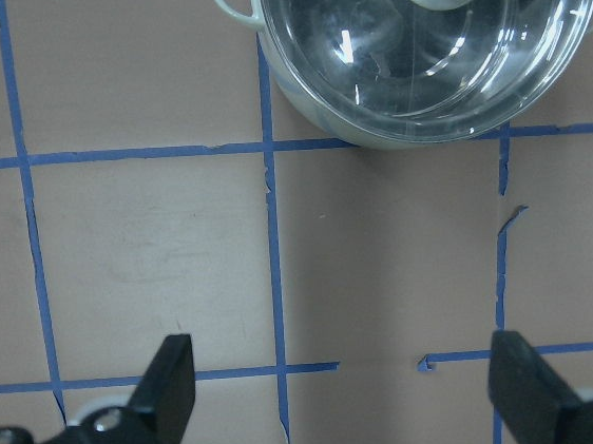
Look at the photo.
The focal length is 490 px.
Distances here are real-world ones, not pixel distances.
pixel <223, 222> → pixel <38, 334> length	227 mm
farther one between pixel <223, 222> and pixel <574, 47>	Pixel <223, 222>
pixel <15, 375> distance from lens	523 mm
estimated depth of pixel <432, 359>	537 mm
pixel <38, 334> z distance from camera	517 mm
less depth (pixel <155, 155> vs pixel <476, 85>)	Pixel <476, 85>
